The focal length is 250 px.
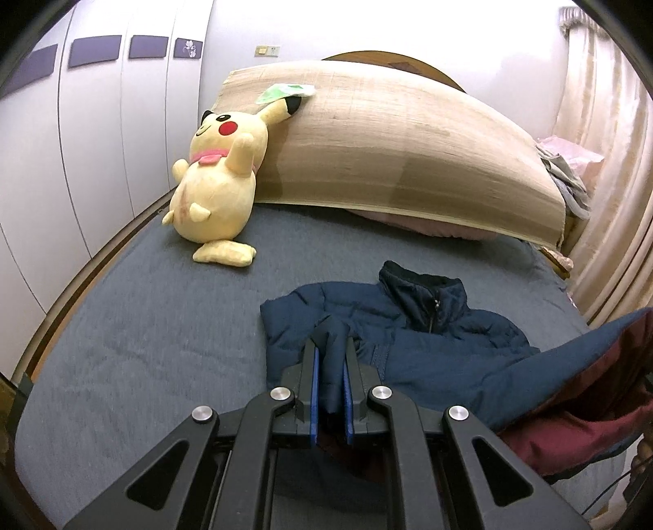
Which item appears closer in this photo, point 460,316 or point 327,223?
point 460,316

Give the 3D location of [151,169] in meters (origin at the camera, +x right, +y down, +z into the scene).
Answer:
(-1.078, -0.690, 1.131)

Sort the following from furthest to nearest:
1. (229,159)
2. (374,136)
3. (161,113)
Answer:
(161,113), (374,136), (229,159)

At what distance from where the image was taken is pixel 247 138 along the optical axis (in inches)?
14.47

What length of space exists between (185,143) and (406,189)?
1.640 meters

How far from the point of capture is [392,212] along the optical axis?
0.576 meters

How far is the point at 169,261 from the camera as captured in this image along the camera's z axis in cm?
41.5

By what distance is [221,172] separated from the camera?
393 millimetres

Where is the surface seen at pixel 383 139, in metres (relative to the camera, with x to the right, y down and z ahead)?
(0.125, -0.323, 0.488)

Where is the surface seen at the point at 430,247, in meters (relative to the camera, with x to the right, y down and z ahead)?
(0.277, -0.094, 0.631)

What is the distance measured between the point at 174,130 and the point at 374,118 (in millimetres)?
1456

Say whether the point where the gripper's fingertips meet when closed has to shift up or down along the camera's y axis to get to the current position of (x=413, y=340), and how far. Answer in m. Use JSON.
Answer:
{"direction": "down", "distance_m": 0.044}

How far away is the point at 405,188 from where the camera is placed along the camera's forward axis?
0.534 meters

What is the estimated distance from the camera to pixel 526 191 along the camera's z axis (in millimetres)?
489

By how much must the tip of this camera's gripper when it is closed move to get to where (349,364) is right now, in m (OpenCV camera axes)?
(0.009, -0.003, -0.037)

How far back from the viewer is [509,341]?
1.252 ft

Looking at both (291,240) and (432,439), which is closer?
(432,439)

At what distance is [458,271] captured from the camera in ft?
1.873

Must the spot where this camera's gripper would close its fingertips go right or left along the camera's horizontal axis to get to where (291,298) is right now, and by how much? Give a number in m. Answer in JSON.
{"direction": "left", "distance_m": 0.049}

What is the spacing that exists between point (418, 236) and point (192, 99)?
68.10 inches

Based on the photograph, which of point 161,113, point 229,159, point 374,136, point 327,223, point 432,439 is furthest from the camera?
point 161,113

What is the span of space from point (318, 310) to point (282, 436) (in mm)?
277

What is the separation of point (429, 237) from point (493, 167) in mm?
277

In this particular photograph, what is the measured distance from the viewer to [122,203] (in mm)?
979

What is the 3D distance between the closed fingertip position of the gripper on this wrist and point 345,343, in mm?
25

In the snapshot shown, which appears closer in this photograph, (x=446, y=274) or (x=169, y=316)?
(x=169, y=316)

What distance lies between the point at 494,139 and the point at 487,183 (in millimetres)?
178
